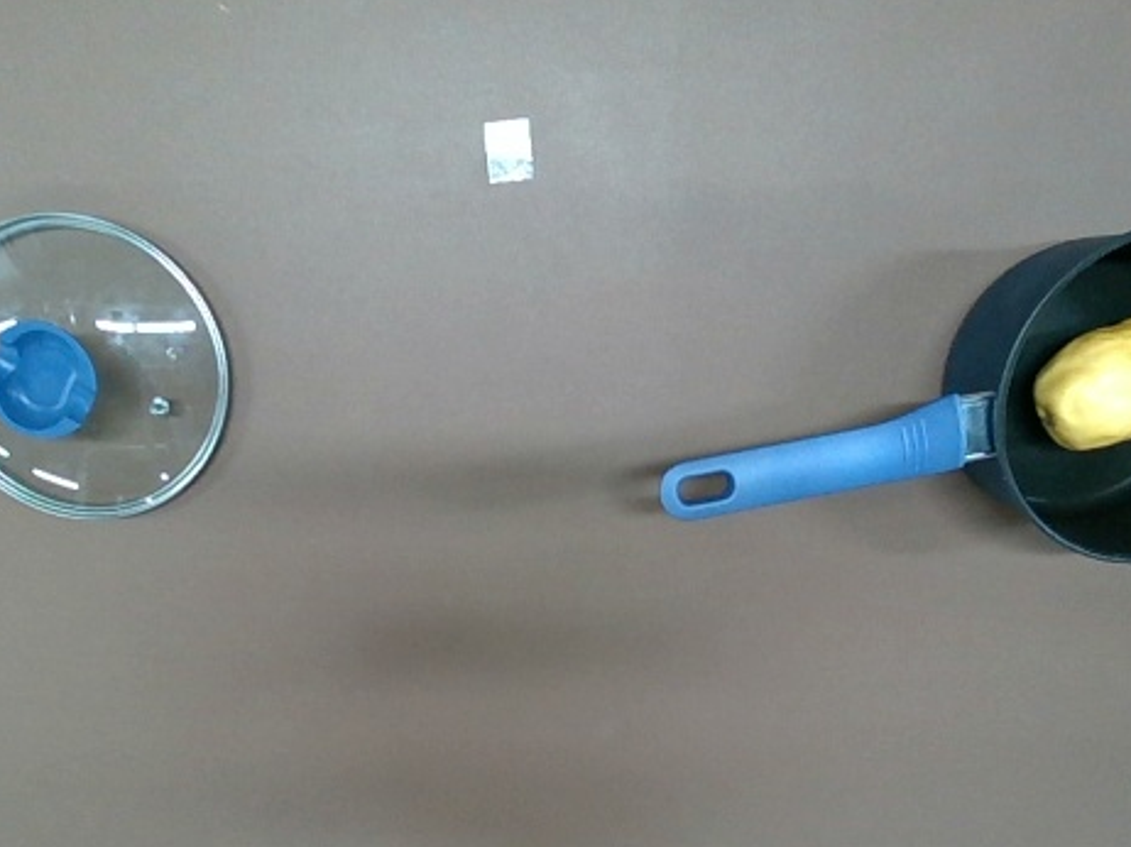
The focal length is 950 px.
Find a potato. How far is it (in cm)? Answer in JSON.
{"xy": [1115, 383], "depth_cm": 49.3}
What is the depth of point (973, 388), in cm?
50.6
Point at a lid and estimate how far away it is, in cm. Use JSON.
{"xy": [77, 397], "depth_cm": 50.0}
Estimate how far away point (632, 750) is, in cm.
61.2
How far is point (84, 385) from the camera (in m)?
0.50
